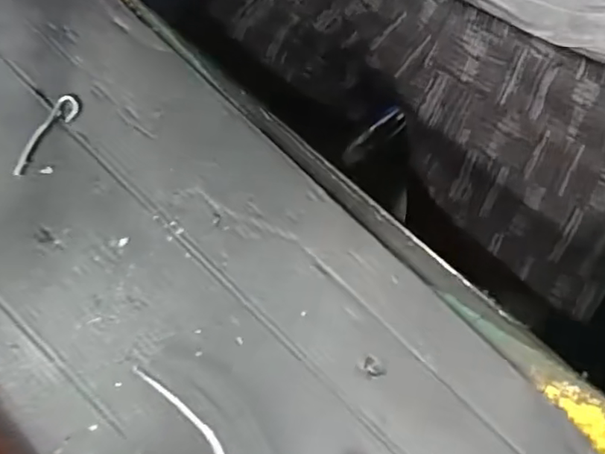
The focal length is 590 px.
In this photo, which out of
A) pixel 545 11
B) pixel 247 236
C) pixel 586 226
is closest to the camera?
pixel 247 236

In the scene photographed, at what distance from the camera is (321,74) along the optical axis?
1.488 ft

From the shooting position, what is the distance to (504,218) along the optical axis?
0.425m

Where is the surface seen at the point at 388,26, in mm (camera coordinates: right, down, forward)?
(63, -148, 411)

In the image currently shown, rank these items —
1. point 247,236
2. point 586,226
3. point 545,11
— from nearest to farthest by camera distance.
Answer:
point 247,236 < point 545,11 < point 586,226

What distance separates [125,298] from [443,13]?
0.262 metres

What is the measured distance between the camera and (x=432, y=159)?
0.444 m

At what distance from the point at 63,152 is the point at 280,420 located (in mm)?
175

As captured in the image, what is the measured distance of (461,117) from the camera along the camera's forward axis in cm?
42.0

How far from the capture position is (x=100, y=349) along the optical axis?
12.82 inches

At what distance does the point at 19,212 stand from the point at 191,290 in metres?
0.096

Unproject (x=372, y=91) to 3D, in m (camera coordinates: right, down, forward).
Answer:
(0.058, -0.111, 0.466)

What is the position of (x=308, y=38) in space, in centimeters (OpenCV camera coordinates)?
(0.6, -14.5, 43.7)

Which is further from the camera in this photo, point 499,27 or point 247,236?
point 499,27

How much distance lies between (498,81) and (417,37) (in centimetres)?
6.7

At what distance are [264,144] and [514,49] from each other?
195 millimetres

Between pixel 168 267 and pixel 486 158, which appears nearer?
pixel 168 267

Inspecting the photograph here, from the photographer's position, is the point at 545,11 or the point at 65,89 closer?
the point at 65,89

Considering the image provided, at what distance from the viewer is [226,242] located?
31.6cm

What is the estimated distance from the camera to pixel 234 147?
1.046ft

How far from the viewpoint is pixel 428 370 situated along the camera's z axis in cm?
30.1

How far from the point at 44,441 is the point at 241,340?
0.326 feet

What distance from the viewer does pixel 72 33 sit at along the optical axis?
13.12 inches
